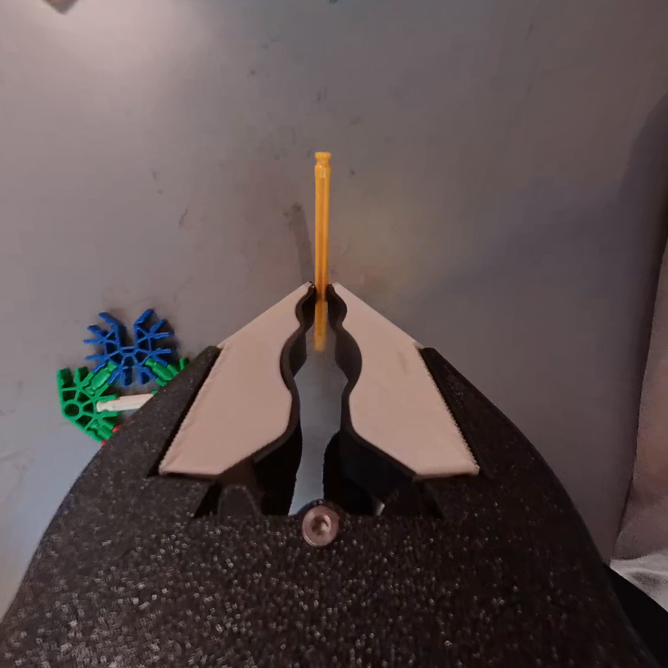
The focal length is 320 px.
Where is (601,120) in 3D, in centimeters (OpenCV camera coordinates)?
(14.2, -11.4, 17.1)

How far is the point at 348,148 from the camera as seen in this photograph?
15.6cm

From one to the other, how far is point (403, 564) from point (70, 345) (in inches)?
6.62

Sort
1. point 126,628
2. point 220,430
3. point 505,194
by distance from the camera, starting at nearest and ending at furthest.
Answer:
point 126,628
point 220,430
point 505,194

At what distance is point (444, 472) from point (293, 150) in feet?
0.496

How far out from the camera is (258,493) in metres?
0.071

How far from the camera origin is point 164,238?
14.9 centimetres

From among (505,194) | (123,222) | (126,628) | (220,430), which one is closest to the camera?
(126,628)

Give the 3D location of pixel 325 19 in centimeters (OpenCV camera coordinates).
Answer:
(-0.5, -15.1, 14.8)

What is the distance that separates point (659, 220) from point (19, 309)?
0.330 meters

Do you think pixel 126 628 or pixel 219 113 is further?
pixel 219 113

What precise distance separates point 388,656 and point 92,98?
21.0 centimetres

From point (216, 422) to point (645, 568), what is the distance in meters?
0.257

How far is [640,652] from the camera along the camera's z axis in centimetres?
4.6

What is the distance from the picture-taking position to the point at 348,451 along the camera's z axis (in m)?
0.076

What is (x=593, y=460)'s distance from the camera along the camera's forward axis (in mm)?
191

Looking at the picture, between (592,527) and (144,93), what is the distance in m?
0.327

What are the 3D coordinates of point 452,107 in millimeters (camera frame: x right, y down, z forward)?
(59, -115, 160)

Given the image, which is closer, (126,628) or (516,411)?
(126,628)

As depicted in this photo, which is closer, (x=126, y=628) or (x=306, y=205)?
(x=126, y=628)

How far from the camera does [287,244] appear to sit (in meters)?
0.157

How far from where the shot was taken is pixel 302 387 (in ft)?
0.543

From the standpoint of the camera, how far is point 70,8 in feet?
0.437
